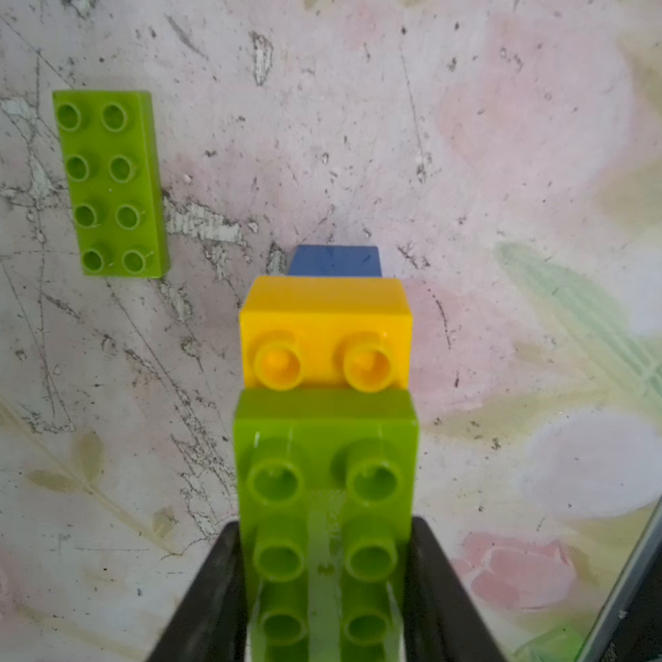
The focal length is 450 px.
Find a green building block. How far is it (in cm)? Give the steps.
Position in the image: (104, 120)
Edges: (69, 188), (159, 178)
Size in the image = sqrt((159 - 69)^2 + (188 - 178)^2) = 91 px
Real size ≈ 3.3 cm
Depth = focal length * real size / size in the image = 450 * 3.3 / 91 = 16.3 cm
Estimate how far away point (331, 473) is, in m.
0.08
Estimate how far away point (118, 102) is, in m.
0.15
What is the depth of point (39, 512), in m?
0.24
